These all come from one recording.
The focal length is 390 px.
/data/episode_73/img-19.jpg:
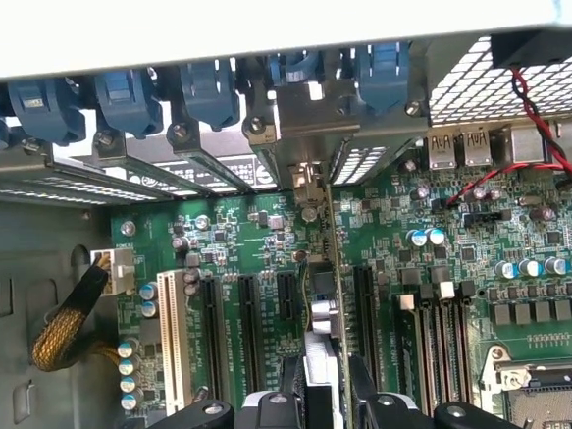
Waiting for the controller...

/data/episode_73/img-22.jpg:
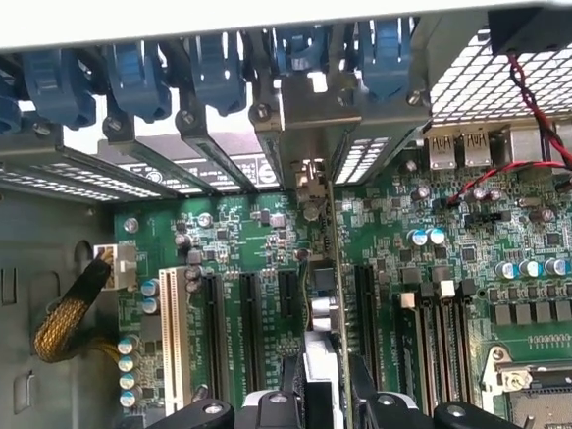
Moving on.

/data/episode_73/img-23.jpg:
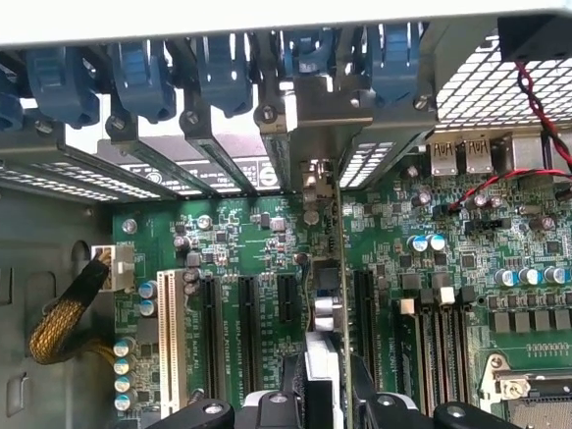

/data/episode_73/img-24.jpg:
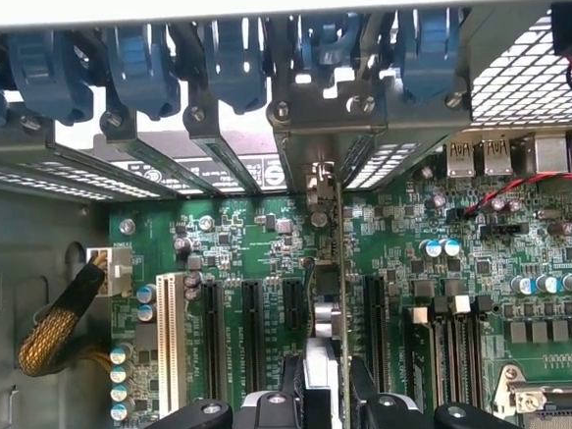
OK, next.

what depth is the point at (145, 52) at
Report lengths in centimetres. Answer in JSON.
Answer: {"estimate_cm": 7.9}
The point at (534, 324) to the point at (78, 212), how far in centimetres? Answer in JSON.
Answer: {"estimate_cm": 23.2}
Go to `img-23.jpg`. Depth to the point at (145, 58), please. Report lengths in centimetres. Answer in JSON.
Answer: {"estimate_cm": 9.1}
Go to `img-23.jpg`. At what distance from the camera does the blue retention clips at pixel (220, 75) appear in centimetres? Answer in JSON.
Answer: {"estimate_cm": 9.1}
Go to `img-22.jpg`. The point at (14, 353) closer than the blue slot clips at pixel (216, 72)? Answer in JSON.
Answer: {"estimate": false}
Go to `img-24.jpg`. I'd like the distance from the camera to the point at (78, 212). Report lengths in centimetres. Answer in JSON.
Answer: {"estimate_cm": 19.2}
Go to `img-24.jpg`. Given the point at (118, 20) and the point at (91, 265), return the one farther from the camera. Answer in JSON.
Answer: {"estimate": "point at (91, 265)"}
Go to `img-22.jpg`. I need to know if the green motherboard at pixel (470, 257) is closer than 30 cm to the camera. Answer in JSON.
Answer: {"estimate": true}
